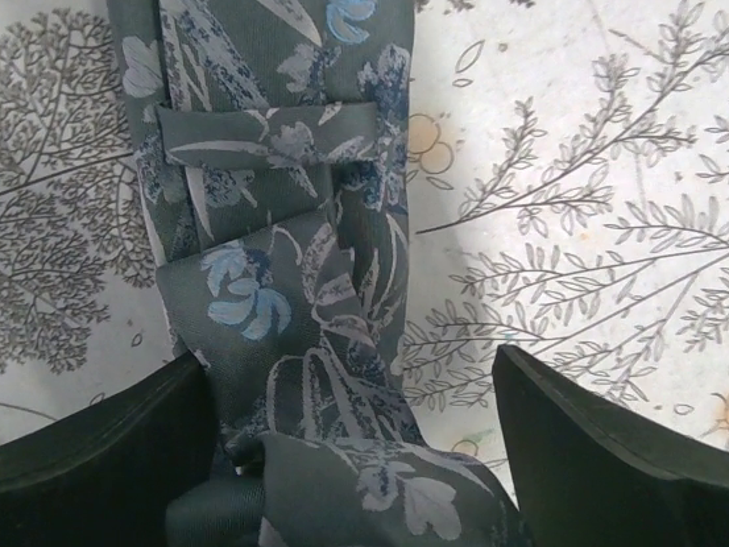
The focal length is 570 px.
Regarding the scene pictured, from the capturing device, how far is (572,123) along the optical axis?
14.6 centimetres

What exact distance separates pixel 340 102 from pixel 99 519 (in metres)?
0.090

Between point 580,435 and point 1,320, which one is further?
point 1,320

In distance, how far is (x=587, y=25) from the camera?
0.457ft

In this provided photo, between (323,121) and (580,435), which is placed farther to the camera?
(323,121)

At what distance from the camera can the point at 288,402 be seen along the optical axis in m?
0.123

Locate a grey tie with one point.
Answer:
[270,224]

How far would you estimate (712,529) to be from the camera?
0.055 metres

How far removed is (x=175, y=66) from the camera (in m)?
0.117

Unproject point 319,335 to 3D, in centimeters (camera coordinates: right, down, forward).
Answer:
(-1.0, 1.3, 12.2)

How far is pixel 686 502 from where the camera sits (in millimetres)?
60

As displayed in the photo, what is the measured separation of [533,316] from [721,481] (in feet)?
0.326

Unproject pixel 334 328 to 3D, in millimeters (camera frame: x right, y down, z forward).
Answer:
(-7, 12, 122)

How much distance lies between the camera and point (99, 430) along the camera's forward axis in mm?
87

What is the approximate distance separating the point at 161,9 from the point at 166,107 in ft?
0.062

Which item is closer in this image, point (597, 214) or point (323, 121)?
point (323, 121)

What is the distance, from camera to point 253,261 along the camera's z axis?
0.120 m

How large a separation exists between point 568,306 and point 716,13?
0.083 m
